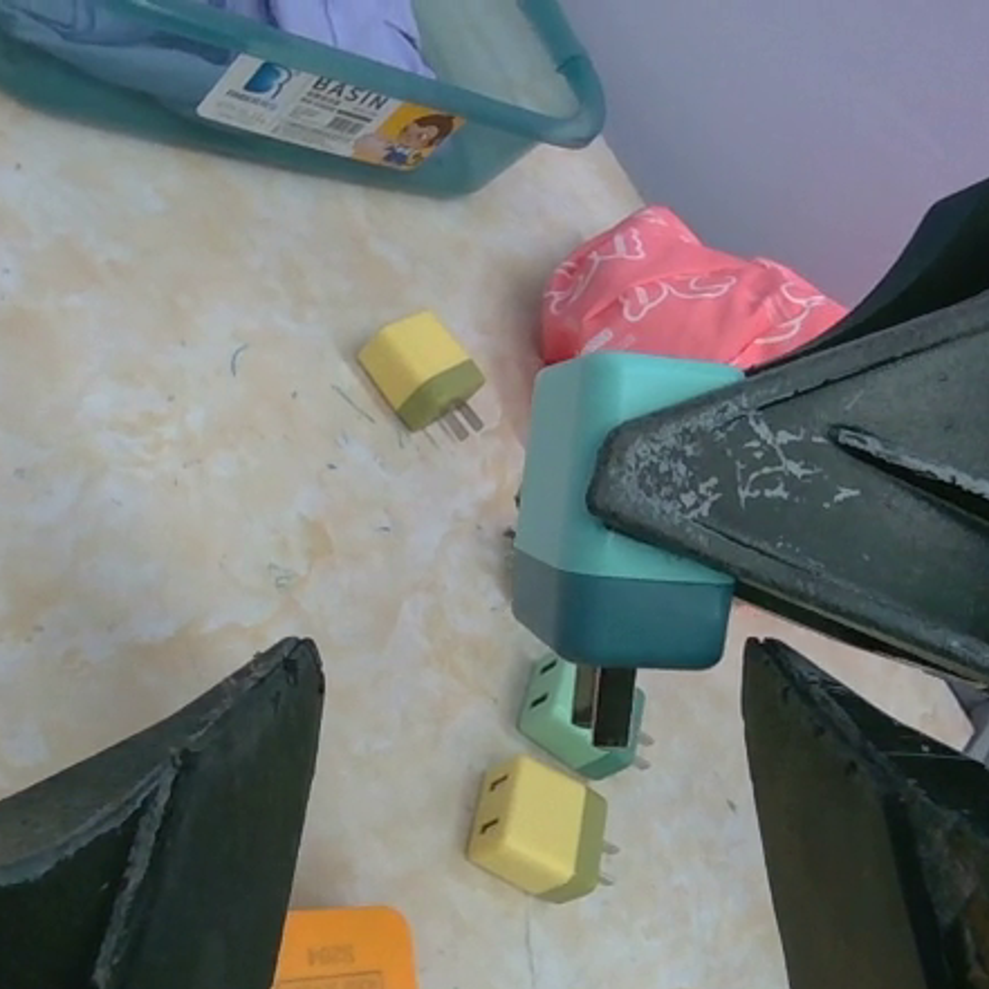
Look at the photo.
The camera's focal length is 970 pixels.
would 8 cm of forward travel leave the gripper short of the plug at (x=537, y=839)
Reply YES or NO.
NO.
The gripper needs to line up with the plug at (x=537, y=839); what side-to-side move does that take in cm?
right by 0.3
